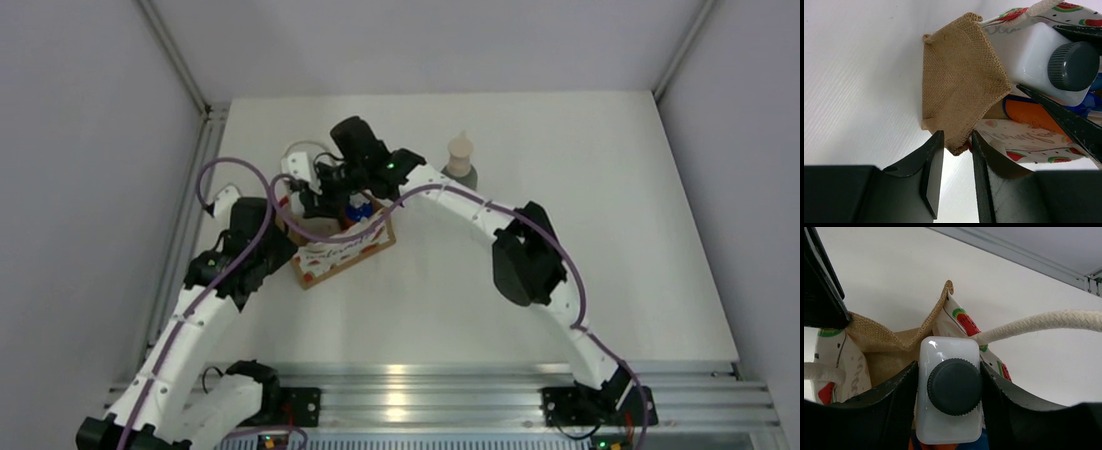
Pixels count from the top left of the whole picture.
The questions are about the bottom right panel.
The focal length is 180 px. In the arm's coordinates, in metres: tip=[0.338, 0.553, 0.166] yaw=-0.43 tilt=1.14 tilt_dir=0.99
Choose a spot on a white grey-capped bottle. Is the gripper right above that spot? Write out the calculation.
White grey-capped bottle: pixel (948, 433)
Spot straight below the gripper: (948, 364)
Offset right in the picture ≈ -0.004 m
Offset up in the picture ≈ -0.048 m
Picture right, in the arm's axes = (cos(yaw), sin(yaw)) = (cos(-0.43), sin(-0.43)) = (0.909, -0.417)
Picture up, in the arm's axes = (-sin(yaw), cos(yaw)) = (0.417, 0.909)
Move = offset right · picture right + offset up · picture up = -0.004 · (0.909, -0.417) + (-0.048) · (0.417, 0.909) = (-0.024, -0.042) m
Target = tip + move = (0.338, 0.553) + (-0.024, -0.042) = (0.314, 0.511) m
Length of the move = √((-0.024)² + (-0.042)²) = 0.048 m
Lined up (within 0.02 m)? 0.048 ≥ 0.02, so no
